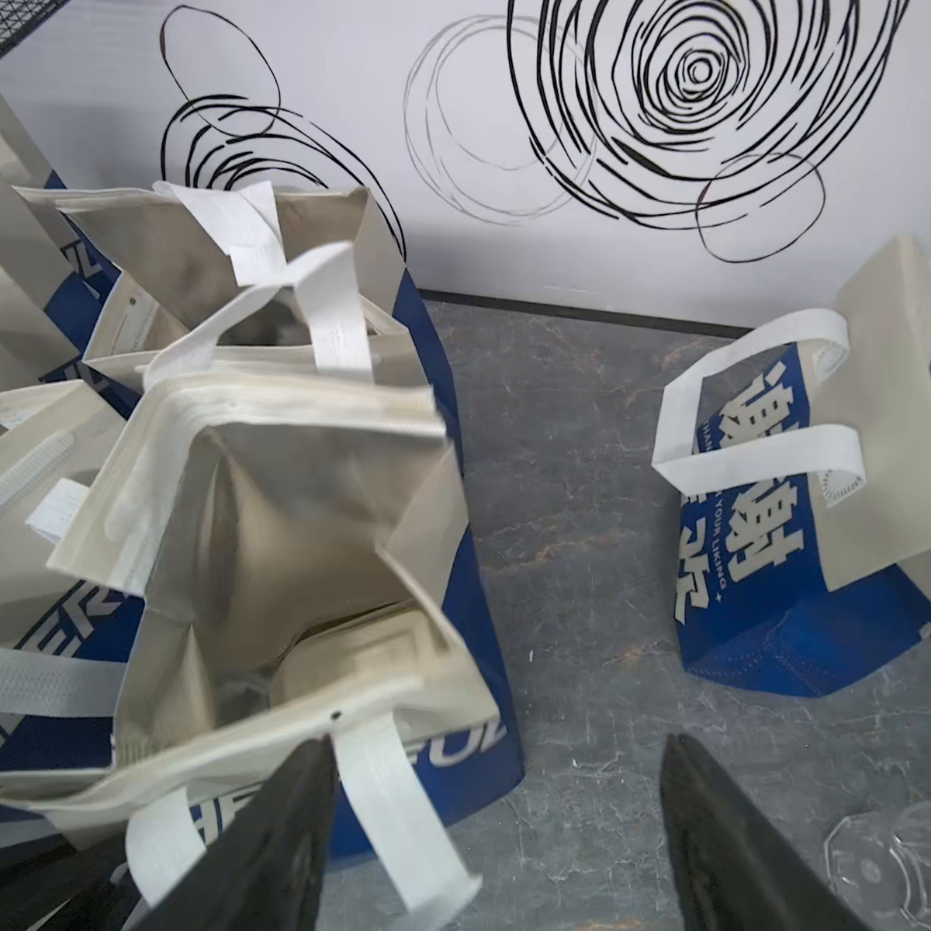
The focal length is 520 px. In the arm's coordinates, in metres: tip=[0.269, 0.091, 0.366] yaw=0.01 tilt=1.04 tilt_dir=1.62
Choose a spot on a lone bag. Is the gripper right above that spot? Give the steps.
Lone bag: pixel (817, 500)
Going straight down, the gripper lands at: (527, 812)
Gap right in the picture: about 0.170 m
Gap up in the picture: about 0.139 m
Picture right, in the arm's axes = (cos(yaw), sin(yaw)) = (cos(0.01), sin(0.01)) = (1.000, 0.010)
Picture up, in the arm's axes = (-sin(yaw), cos(yaw)) = (-0.010, 1.000)
Move = gap right * picture right + gap up * picture up = 0.170 * (1.000, 0.010) + 0.139 * (-0.010, 1.000) = (0.169, 0.141) m
Goal = tip + move = (0.269, 0.091) + (0.169, 0.141) = (0.438, 0.232) m
Distance to move = sqrt(0.169^2 + 0.141^2) = 0.220 m
Lined up (within 0.02 m)? 0.220 >= 0.02, so no
